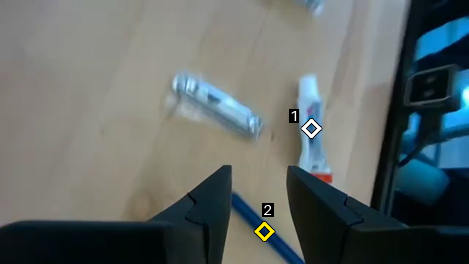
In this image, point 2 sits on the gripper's right.
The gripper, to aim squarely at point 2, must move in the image down.
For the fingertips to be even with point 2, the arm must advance 2.2 in.
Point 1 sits 8.2 in from the camera.
